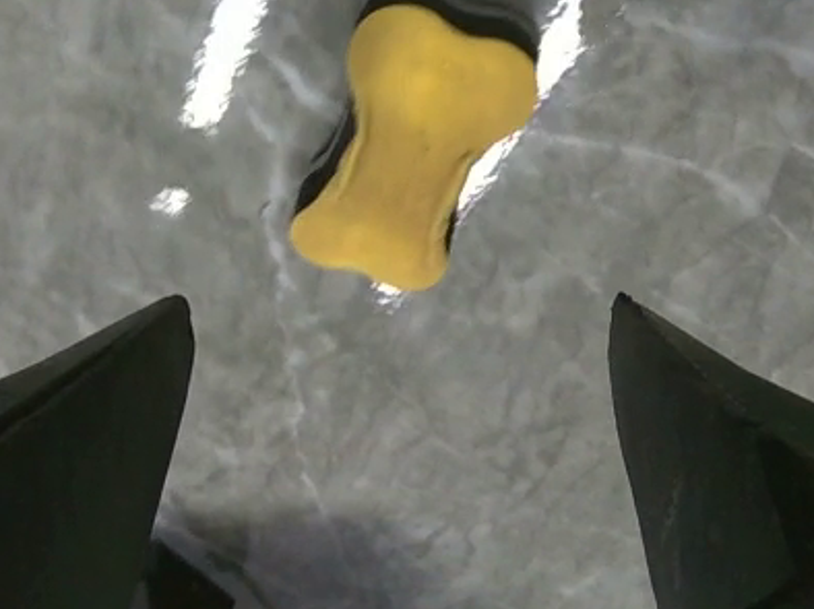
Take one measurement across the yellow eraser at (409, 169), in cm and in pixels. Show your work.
Real size ≈ 6.9 cm
Endpoints: (373, 279), (466, 3)
Size in pixels = √((466 − 373)² + (279 − 3)²) = 291 px
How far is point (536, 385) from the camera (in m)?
0.255
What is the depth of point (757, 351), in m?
0.234
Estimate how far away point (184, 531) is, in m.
0.348
